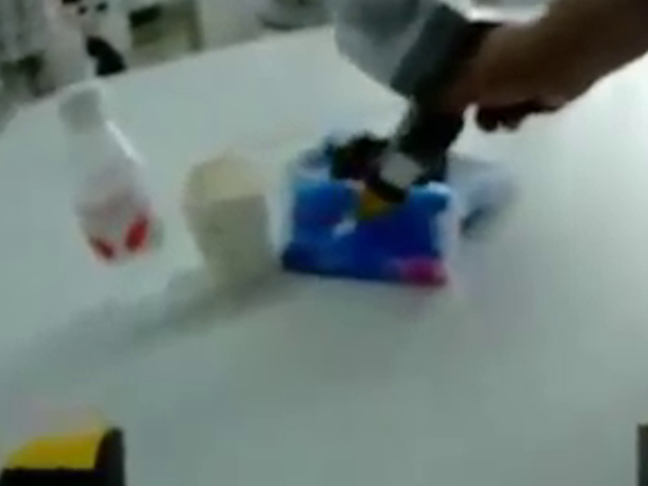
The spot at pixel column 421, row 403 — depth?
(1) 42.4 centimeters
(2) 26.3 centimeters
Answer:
(2) 26.3 centimeters
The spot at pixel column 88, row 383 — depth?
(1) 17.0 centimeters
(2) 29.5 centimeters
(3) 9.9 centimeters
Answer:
(2) 29.5 centimeters
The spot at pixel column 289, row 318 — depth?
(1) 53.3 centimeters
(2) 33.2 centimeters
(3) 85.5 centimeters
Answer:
(2) 33.2 centimeters
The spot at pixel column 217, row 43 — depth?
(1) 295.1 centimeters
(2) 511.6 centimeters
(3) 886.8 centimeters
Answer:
(1) 295.1 centimeters
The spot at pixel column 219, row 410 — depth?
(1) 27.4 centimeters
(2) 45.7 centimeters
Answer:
(1) 27.4 centimeters
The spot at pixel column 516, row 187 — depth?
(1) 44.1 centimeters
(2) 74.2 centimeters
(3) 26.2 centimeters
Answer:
(1) 44.1 centimeters
